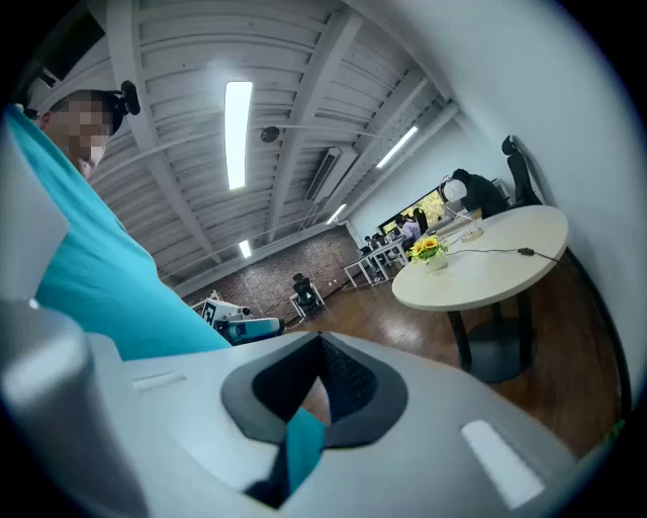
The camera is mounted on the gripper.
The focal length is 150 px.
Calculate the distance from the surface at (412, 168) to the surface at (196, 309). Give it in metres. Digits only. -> 7.21
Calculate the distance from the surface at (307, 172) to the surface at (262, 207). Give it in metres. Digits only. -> 1.34
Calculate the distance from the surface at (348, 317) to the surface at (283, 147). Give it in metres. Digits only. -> 3.19
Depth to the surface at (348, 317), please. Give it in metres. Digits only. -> 2.78
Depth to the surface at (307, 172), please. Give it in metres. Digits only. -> 3.05
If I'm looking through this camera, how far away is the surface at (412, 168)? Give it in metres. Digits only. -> 3.59
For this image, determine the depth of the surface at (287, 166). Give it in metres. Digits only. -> 2.30
